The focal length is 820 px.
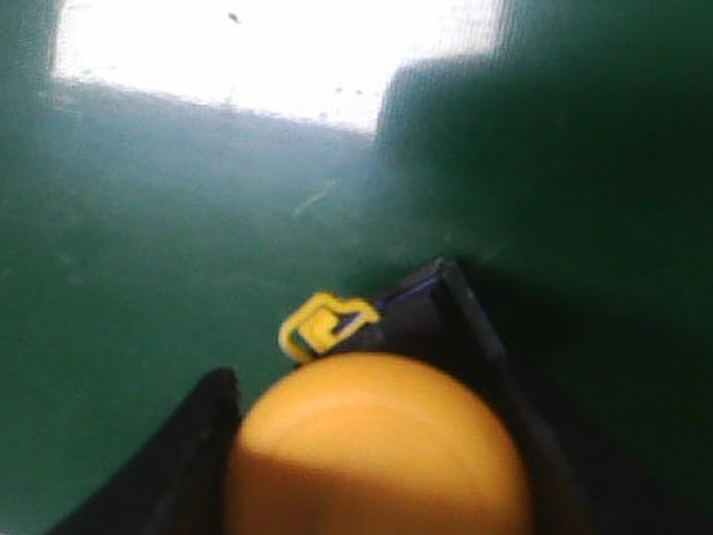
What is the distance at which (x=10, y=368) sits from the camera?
0.599ft

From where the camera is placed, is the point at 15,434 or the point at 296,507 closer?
the point at 296,507

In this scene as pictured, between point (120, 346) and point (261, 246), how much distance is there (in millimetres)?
38

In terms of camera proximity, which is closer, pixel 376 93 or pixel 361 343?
pixel 361 343

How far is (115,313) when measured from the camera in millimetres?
177

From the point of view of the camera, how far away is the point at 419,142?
162 millimetres

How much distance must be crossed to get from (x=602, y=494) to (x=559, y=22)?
4.05 inches

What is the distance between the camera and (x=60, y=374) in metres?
0.18

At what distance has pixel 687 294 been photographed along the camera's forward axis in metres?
0.16

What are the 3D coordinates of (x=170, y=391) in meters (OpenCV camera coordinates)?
(-0.040, 0.026, 0.178)

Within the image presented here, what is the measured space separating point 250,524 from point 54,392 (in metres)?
0.10

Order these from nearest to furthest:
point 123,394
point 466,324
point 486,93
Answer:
point 466,324 < point 486,93 < point 123,394

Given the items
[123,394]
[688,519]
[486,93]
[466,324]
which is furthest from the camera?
[123,394]

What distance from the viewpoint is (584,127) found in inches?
6.20

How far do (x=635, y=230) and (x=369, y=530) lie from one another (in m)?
0.09

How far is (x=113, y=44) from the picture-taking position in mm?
168

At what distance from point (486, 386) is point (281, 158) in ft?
0.24

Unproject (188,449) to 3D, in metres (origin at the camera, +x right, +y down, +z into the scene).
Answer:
(-0.018, 0.020, 0.091)

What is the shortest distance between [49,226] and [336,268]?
0.06m

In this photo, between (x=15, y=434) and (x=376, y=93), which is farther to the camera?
(x=15, y=434)

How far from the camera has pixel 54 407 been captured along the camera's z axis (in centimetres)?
18.3

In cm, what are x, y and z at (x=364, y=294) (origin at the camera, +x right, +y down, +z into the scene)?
(0.2, 0.6, 16.9)

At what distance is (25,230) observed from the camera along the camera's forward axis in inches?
6.98
